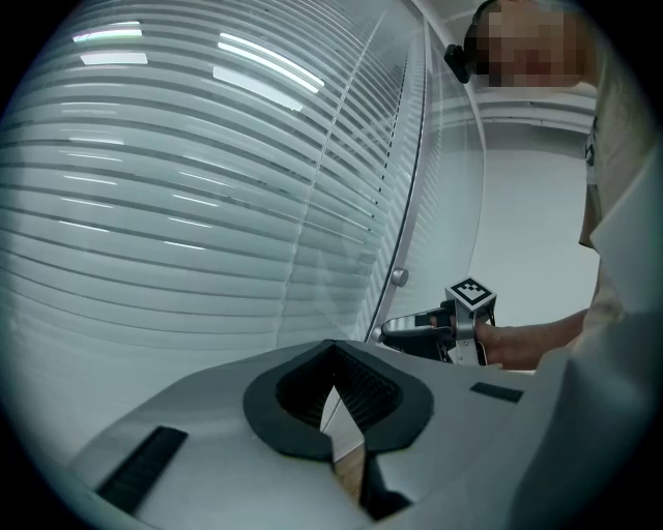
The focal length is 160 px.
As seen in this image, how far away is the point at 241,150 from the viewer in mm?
138

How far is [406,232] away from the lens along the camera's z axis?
0.278 m

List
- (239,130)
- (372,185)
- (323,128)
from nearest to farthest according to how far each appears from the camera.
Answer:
(239,130), (323,128), (372,185)

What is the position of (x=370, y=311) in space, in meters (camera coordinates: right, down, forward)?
(0.074, 0.092, 0.298)

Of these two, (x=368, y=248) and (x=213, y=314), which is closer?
(x=213, y=314)

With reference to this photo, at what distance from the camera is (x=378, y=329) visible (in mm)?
288

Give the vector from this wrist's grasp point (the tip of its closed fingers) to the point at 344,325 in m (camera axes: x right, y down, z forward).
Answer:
(0.015, 0.067, 0.185)

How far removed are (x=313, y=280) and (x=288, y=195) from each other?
0.408 feet

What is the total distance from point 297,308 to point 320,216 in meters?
0.141

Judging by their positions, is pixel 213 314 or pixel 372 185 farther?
pixel 372 185

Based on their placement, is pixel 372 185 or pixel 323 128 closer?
pixel 323 128

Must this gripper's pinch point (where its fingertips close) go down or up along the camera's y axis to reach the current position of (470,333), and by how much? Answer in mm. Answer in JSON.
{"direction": "down", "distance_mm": 37}

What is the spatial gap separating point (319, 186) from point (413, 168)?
8.11 inches

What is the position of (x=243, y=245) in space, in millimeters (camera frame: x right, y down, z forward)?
(-104, -22, 168)

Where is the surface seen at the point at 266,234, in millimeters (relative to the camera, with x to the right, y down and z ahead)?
(-80, -37, 180)

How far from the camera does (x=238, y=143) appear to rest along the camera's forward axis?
134 millimetres

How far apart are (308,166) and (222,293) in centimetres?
19.6

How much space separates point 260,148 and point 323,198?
10.4 cm

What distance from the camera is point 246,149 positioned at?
14.0 centimetres

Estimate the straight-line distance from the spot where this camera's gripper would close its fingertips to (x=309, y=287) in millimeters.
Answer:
131

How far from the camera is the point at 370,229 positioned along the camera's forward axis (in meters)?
0.272

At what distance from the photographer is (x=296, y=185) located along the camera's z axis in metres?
0.186

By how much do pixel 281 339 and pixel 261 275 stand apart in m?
0.108

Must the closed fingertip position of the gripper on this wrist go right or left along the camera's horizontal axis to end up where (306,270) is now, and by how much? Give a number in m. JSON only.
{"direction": "left", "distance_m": 0.046}

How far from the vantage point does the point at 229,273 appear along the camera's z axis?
6.50 inches

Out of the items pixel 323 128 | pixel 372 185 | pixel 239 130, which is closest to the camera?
pixel 239 130

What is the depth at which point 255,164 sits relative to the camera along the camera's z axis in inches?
5.95
